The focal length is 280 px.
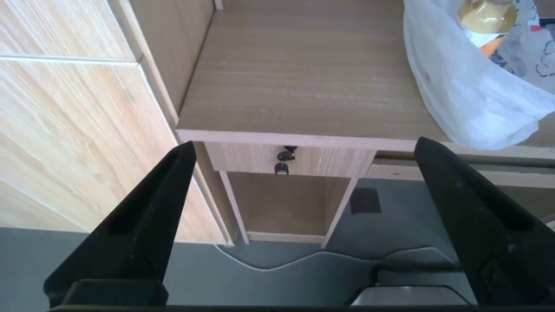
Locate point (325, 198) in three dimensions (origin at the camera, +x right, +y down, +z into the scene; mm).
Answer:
(165, 115, 950)

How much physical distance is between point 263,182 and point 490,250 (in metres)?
0.951

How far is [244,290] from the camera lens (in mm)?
950

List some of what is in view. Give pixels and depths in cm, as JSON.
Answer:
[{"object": "bag", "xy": [469, 87], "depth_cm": 35.4}, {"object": "lock", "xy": [284, 157], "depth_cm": 45.9}]

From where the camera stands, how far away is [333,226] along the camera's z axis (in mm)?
822

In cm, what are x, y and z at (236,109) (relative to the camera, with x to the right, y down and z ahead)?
(-5.9, -8.2, 44.7)

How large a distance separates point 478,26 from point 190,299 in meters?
0.995

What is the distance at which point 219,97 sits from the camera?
18.18 inches

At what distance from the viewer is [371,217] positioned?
108.4 centimetres

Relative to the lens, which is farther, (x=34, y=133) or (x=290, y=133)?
(x=34, y=133)

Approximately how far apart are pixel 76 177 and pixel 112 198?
99 millimetres

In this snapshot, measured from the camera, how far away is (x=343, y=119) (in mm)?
437

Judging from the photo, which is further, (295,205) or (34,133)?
(295,205)

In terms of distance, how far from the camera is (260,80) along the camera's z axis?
48.3 centimetres

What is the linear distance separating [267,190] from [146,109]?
64.4cm

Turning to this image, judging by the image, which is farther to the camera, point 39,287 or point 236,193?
point 39,287

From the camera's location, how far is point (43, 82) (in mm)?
378

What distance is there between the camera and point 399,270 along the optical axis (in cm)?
97.9
